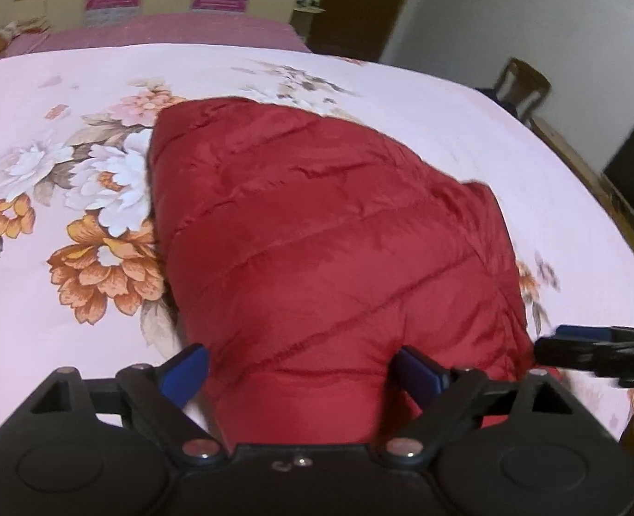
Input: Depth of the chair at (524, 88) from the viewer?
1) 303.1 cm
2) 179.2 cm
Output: 2) 179.2 cm
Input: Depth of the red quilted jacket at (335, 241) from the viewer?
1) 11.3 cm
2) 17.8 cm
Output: 2) 17.8 cm
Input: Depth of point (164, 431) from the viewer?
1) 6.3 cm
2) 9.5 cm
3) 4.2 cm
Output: 1) 6.3 cm
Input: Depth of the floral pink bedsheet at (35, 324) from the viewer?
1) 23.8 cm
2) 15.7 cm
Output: 2) 15.7 cm
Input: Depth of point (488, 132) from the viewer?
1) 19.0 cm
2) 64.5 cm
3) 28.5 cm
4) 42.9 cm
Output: 2) 64.5 cm
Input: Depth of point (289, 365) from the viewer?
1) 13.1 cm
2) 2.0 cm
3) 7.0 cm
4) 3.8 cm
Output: 1) 13.1 cm
